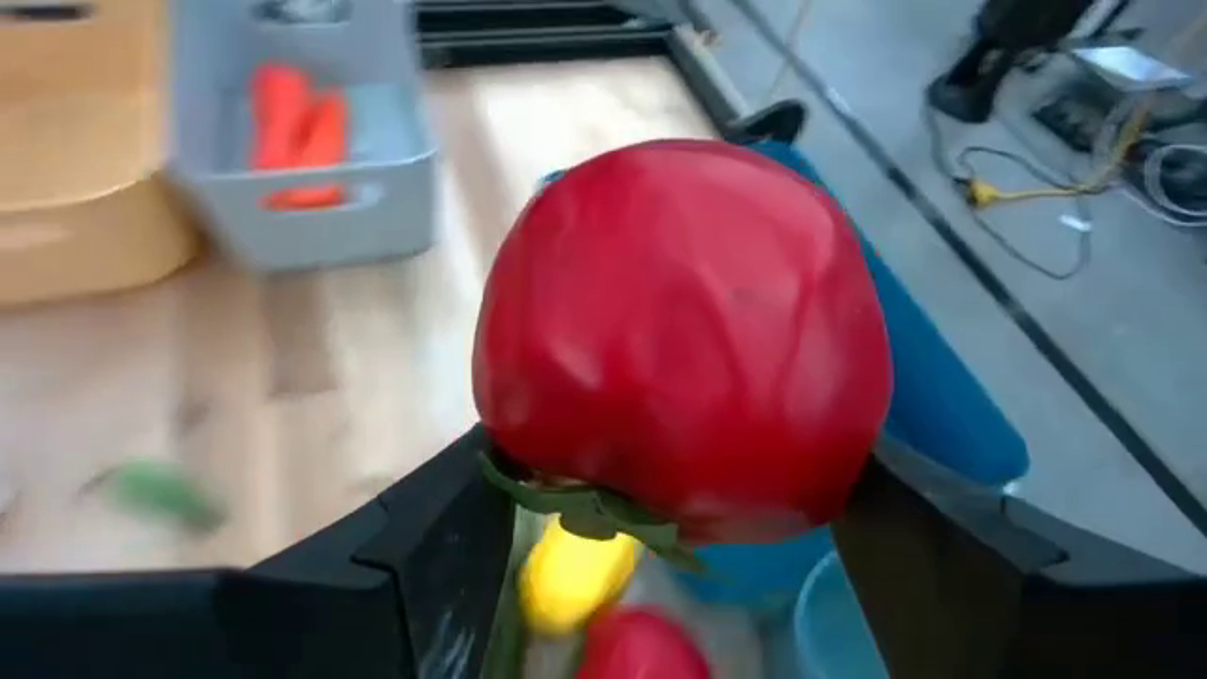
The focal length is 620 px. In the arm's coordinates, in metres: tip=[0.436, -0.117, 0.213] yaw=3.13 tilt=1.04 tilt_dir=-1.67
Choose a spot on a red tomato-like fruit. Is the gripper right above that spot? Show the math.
Red tomato-like fruit: pixel (685, 374)
Where the gripper would land: (673, 448)
Gap right in the image ≈ -0.007 m
Gap up in the image ≈ -0.009 m, after correcting for the viewing angle (in raw pixels, the point is above the landing spot)
Image right, in the arm's axes = (cos(yaw), sin(yaw)) = (cos(3.13), sin(3.13)) = (-1.000, 0.012)
Image up, in the arm's axes = (-sin(yaw), cos(yaw)) = (-0.012, -1.000)
Move = gap right * image right + gap up * image up = -0.007 * (-1.000, 0.012) + (-0.009) * (-0.012, -1.000) = (0.007, 0.009) m
Goal = tip + move = (0.436, -0.117) + (0.007, 0.009) = (0.443, -0.108) m
Length of the move = sqrt(0.007^2 + 0.009^2) = 0.011 m
Lined up (within 0.02 m)? 0.011 < 0.02, so yes
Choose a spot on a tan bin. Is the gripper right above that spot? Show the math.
Tan bin: pixel (99, 236)
Where the gripper would land: (673, 448)
Gap right in the image ≈ -0.254 m
Gap up in the image ≈ 0.182 m
Image right, in the arm's axes = (cos(yaw), sin(yaw)) = (cos(3.13), sin(3.13)) = (-1.000, 0.012)
Image up, in the arm's axes = (-sin(yaw), cos(yaw)) = (-0.012, -1.000)
Move = gap right * image right + gap up * image up = -0.254 * (-1.000, 0.012) + 0.182 * (-0.012, -1.000) = (0.252, -0.185) m
Goal = tip + move = (0.436, -0.117) + (0.252, -0.185) = (0.688, -0.302) m
Length of the move = sqrt(0.252^2 + (-0.185)^2) = 0.313 m
Lined up (within 0.02 m)? 0.313 >= 0.02, so no
